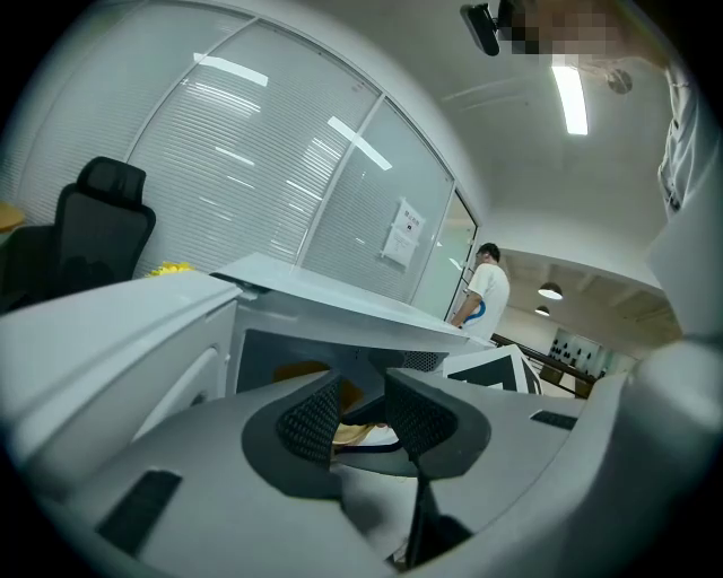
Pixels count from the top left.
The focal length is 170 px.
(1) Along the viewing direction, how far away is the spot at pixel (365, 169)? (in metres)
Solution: 0.958 metres
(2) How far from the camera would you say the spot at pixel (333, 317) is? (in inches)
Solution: 5.2 inches
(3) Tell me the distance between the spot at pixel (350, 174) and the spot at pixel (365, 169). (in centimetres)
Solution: 12.0 centimetres
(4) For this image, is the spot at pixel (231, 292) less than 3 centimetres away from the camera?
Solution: Nope
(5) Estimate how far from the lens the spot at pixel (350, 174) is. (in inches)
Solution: 36.0 inches
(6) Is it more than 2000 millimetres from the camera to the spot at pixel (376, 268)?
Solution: Nope
